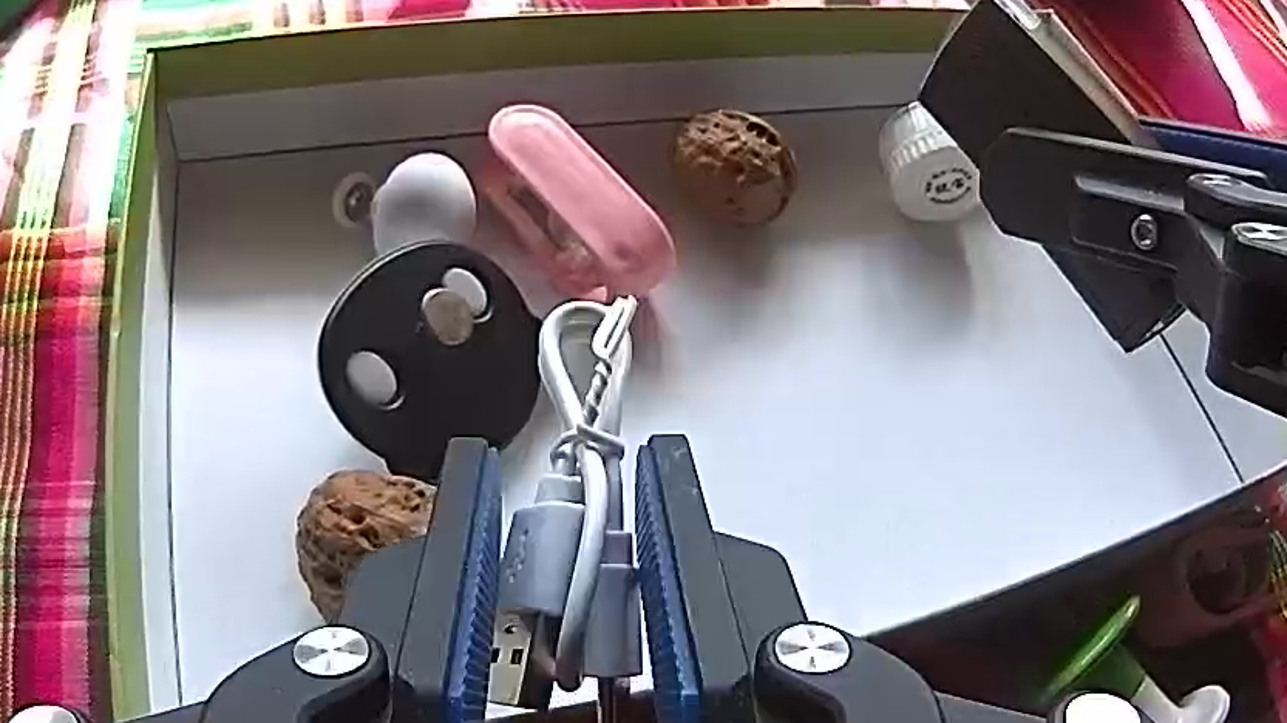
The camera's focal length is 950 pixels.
With a gradient filter shading the lower part of the frame, which of the white ball or the black disc receives heavier shading? the black disc
Viewing this photo on a small screen that starts at the top and scrolls down, which of the black disc or the white ball comes into view first? the white ball
If the white ball were pushed a little toward the right edge of the frame, would it get farther from the centre? no
Does the left half of the photo contain more or less of the white ball than the right half? more
